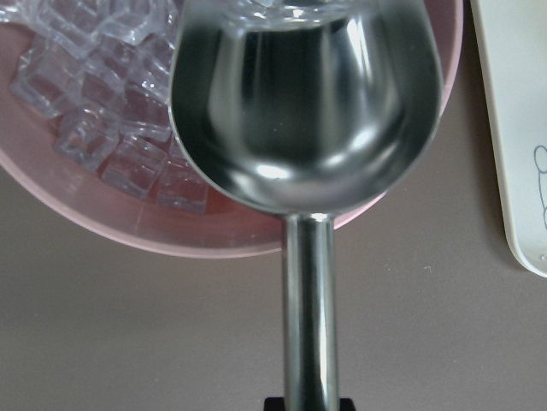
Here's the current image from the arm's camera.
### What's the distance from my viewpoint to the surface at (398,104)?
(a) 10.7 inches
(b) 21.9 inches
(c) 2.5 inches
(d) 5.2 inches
(d) 5.2 inches

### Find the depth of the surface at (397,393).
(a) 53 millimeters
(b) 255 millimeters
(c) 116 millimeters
(b) 255 millimeters

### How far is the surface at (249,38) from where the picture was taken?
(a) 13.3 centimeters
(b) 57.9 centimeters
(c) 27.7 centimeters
(a) 13.3 centimeters

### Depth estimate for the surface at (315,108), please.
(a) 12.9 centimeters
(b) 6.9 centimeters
(a) 12.9 centimeters

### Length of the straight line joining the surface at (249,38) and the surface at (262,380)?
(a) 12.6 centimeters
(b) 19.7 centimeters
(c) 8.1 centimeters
(b) 19.7 centimeters

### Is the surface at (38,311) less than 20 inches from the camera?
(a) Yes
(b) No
(a) Yes

